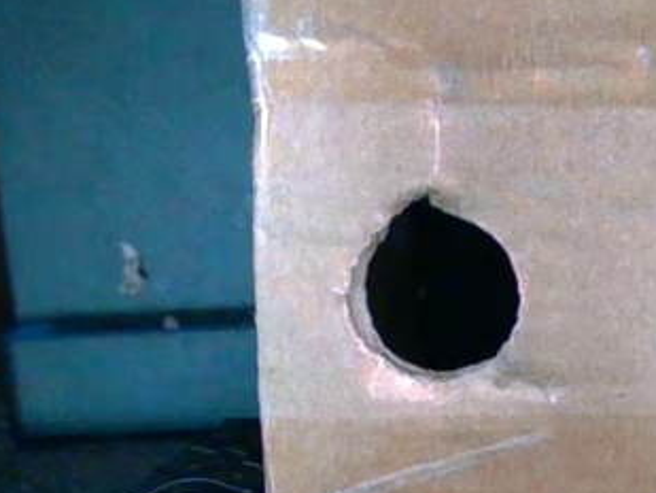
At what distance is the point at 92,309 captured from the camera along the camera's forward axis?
372 millimetres

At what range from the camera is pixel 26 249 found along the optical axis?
37.4 cm

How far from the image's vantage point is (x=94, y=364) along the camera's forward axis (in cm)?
35.6

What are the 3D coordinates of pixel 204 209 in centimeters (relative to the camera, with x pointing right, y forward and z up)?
(-4.5, 36.1, 1.3)

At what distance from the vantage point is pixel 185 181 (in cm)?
36.1

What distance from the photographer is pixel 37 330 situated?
36.6 cm

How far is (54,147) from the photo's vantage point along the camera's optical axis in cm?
36.7

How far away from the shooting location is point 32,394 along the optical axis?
0.358 meters

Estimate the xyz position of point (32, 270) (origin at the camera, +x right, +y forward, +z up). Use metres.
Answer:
(-0.111, 0.374, -0.010)

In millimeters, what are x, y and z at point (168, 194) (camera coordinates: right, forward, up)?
(-58, 363, 19)

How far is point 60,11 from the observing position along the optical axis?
1.178ft

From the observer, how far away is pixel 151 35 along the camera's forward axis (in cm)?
35.6
